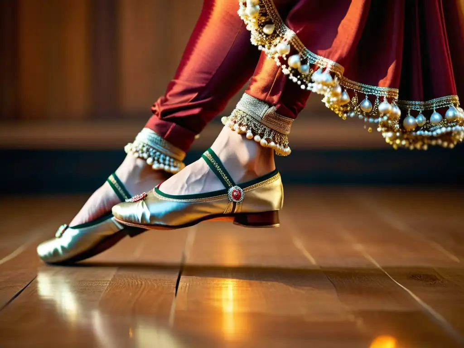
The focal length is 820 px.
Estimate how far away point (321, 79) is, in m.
1.071
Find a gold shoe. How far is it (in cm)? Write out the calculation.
Location: (210, 204)
Edges: (113, 214), (282, 195)
Size in the image = sqrt((282 - 113)^2 + (214 - 195)^2) = 170 px
True size ≈ 24.3 cm
Depth = focal length * true size / size in the image = 820 * 24.3 / 170 = 117.2 cm
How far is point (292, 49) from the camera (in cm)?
108.9
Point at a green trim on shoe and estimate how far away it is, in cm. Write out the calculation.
Location: (221, 176)
Edges: (155, 191), (276, 169)
Size in the image = sqrt((276 - 155)^2 + (191 - 169)^2) = 123 px
True size ≈ 17.6 cm
Depth = focal length * true size / size in the image = 820 * 17.6 / 123 = 117.3 cm
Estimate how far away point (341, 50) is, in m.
1.084
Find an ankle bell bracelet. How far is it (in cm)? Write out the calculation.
Location: (156, 152)
Edges: (134, 140), (185, 166)
Size in the image = sqrt((185 - 134)^2 + (166 - 140)^2) = 57 px
True size ≈ 8.8 cm
Depth = focal length * true size / size in the image = 820 * 8.8 / 57 = 126.6 cm
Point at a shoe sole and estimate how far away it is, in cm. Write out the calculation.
Location: (232, 217)
Edges: (115, 219), (278, 218)
Size in the image = sqrt((278 - 115)^2 + (219 - 218)^2) = 163 px
True size ≈ 23.5 cm
Depth = focal length * true size / size in the image = 820 * 23.5 / 163 = 118.2 cm
